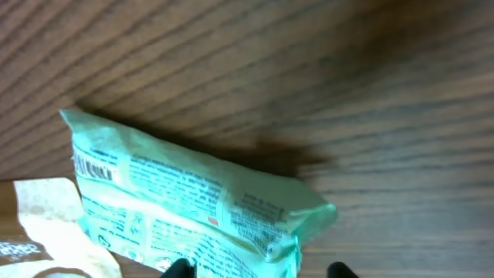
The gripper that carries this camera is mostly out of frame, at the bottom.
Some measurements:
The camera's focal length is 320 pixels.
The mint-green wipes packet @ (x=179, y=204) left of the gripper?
yes
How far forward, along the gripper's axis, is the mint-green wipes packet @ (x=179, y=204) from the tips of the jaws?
roughly 4.4 centimetres
